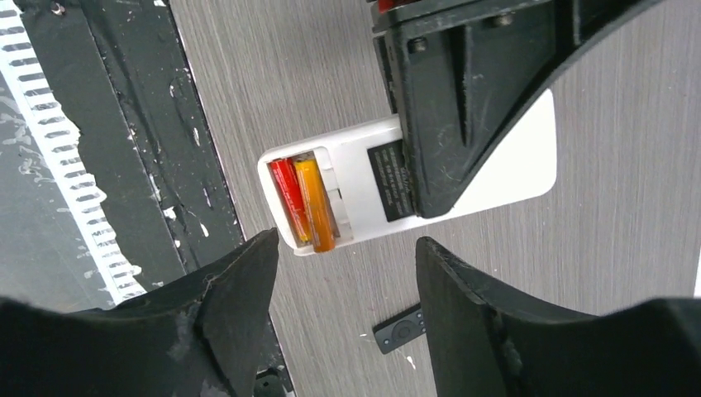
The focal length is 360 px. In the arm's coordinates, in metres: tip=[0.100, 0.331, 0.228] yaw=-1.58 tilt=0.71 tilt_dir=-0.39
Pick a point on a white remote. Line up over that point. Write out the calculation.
White remote: at (512, 161)
Going straight down, the gripper lands at: (333, 226)
Offset right in the picture ≈ 0.076 m
Offset up in the picture ≈ 0.031 m
Picture right, in the arm's axes = (cos(yaw), sin(yaw)) = (cos(-1.58), sin(-1.58)) = (-0.009, -1.000)
Picture up, in the arm's axes = (-sin(yaw), cos(yaw)) = (1.000, -0.009)
Move = offset right * picture right + offset up * picture up = 0.076 * (-0.009, -1.000) + 0.031 * (1.000, -0.009) = (0.030, -0.076) m
Target = tip + move = (0.100, 0.331) + (0.030, -0.076) = (0.130, 0.255) m
Distance to move = sqrt(0.030^2 + (-0.076)^2) = 0.082 m
Already lined up (within 0.02 m)? 0.082 >= 0.02, so no
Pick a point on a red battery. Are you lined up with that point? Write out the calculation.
Red battery: at (288, 198)
Going straight down, the gripper lands at: (333, 226)
Offset right in the picture ≈ -0.020 m
Offset up in the picture ≈ 0.013 m
Picture right, in the arm's axes = (cos(yaw), sin(yaw)) = (cos(-1.58), sin(-1.58)) = (-0.009, -1.000)
Picture up, in the arm's axes = (-sin(yaw), cos(yaw)) = (1.000, -0.009)
Move = offset right * picture right + offset up * picture up = -0.020 * (-0.009, -1.000) + 0.013 * (1.000, -0.009) = (0.013, 0.020) m
Target = tip + move = (0.100, 0.331) + (0.013, 0.020) = (0.113, 0.351) m
Distance to move = sqrt(0.013^2 + 0.020^2) = 0.024 m
Lined up (within 0.02 m)? 0.024 >= 0.02, so no
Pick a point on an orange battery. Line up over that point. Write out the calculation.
Orange battery: at (316, 203)
Going straight down, the gripper lands at: (333, 226)
Offset right in the picture ≈ -0.008 m
Offset up in the picture ≈ 0.011 m
Picture right, in the arm's axes = (cos(yaw), sin(yaw)) = (cos(-1.58), sin(-1.58)) = (-0.009, -1.000)
Picture up, in the arm's axes = (-sin(yaw), cos(yaw)) = (1.000, -0.009)
Move = offset right * picture right + offset up * picture up = -0.008 * (-0.009, -1.000) + 0.011 * (1.000, -0.009) = (0.011, 0.008) m
Target = tip + move = (0.100, 0.331) + (0.011, 0.008) = (0.111, 0.339) m
Distance to move = sqrt(0.011^2 + 0.008^2) = 0.014 m
Already lined up (within 0.02 m)? 0.014 < 0.02, so yes
